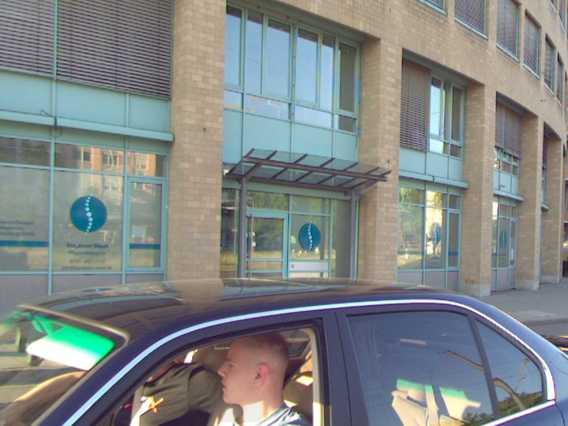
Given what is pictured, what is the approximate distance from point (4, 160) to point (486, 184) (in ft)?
46.6

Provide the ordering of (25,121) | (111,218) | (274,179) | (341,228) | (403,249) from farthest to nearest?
(403,249), (341,228), (274,179), (111,218), (25,121)

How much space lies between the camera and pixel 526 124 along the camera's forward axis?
24.8m

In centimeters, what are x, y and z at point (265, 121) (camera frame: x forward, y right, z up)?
(1526, -38, 205)

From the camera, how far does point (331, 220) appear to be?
53.8 ft

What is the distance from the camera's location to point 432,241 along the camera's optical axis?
1941 centimetres

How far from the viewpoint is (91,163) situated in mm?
15928

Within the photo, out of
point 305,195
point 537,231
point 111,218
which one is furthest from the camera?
point 537,231

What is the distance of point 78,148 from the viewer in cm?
1397

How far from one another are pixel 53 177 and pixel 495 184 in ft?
51.6

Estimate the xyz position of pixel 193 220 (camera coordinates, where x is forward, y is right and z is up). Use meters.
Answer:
(13.29, -1.81, -0.16)

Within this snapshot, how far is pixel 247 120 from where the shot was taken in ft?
49.1

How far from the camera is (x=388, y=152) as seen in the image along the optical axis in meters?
16.7

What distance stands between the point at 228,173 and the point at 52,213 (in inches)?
143

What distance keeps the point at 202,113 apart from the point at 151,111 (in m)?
1.09

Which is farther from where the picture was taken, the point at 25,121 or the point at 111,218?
the point at 111,218

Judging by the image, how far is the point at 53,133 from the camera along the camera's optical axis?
1268 centimetres

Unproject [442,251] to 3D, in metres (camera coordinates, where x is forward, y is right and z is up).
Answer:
(19.80, 5.11, -1.16)

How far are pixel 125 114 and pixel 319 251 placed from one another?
574 cm

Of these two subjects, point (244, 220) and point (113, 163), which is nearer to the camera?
point (113, 163)

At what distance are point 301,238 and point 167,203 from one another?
3.58m

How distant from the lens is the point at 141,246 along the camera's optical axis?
1349 centimetres

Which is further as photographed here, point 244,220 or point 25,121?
point 244,220
